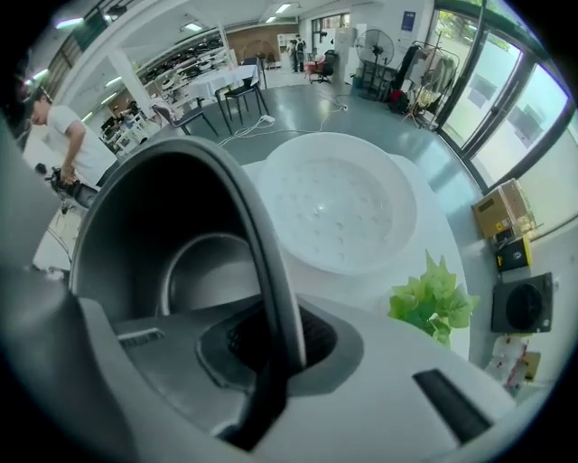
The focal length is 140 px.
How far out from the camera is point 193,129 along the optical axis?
1719 millimetres

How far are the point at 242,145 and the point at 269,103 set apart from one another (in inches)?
51.20

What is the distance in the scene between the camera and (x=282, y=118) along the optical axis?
1.578 metres

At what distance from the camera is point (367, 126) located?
4.805 ft

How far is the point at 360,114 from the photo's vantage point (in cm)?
160.6

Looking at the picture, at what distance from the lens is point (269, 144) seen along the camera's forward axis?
53.30 inches

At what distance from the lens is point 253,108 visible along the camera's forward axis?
1768mm

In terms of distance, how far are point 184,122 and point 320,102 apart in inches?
81.97

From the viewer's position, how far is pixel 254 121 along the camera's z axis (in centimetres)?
157.7

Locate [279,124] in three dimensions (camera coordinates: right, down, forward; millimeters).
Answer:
(-99, -1334, 1516)

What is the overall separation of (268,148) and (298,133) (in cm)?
43.3

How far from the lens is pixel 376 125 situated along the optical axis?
148.3cm

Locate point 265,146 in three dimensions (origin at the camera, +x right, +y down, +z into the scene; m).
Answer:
(-0.239, -0.869, 1.338)

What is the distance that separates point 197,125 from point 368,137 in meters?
2.682

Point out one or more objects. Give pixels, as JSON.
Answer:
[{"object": "white perforated steamer tray", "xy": [340, 203]}]
